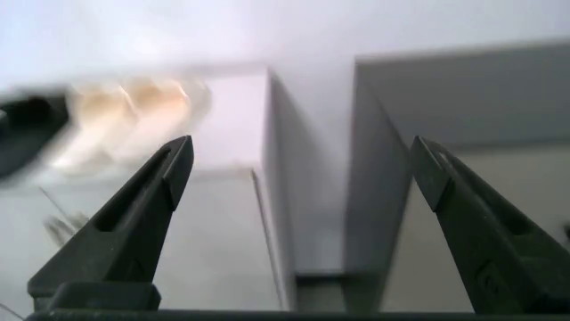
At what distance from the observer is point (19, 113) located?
1.520ft

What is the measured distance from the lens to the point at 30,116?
1.488 feet

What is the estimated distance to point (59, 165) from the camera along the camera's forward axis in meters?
0.35

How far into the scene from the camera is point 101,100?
480mm

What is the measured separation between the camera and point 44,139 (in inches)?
15.77

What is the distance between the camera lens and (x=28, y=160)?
0.37 m

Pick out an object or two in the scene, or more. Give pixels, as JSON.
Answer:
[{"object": "cream slippers", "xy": [125, 112]}]
